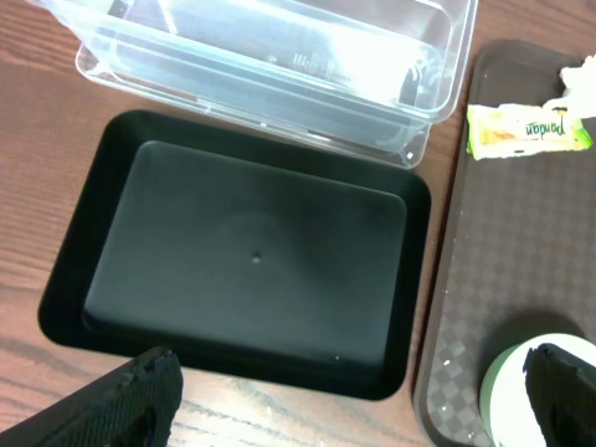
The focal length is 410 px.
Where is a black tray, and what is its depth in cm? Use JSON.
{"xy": [239, 261], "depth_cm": 34.2}
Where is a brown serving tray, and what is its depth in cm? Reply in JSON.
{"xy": [589, 247], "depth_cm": 39.1}
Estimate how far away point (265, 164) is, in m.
0.363
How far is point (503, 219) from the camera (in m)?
0.386
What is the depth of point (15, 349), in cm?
30.6
